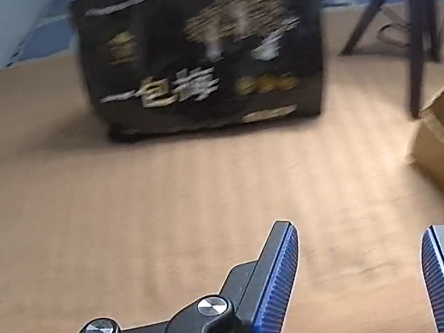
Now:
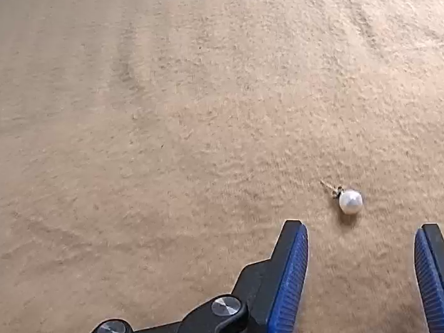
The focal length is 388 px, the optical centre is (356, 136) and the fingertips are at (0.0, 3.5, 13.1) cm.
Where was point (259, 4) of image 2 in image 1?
[235, 239]
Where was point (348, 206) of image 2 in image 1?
out of view
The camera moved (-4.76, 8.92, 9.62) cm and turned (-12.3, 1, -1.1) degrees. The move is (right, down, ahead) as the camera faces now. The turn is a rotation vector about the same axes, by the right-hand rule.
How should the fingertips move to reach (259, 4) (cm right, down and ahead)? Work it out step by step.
In image 1: (235, 239)
Lens distortion: too large to triangulate
Depth by eye: about 19.9 cm
Right of the camera: about -5.3 cm
Down from the camera: about -7.3 cm
Offset = (right, down, depth) - fingertips = (-5.3, -7.3, 19.9) - (0.0, 3.5, 13.1) = (-5.3, -10.8, 6.8) cm
Would the fingertips close on that exact spot? no
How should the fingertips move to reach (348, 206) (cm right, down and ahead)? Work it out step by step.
In image 1: out of view, so can't triangulate
Depth by eye: about 14.2 cm
Right of the camera = (x - centre x) * depth / focal length = (348 - 356) * 14.2 / 388 = -0.3 cm
Down from the camera = (y - centre y) * depth / focal length = (206 - 136) * 14.2 / 388 = 2.6 cm
Offset = (right, down, depth) - fingertips = (-0.3, 2.6, 14.2) - (0.0, 3.5, 13.1) = (-0.3, -0.9, 1.1) cm
Would the fingertips close on that exact spot? maybe
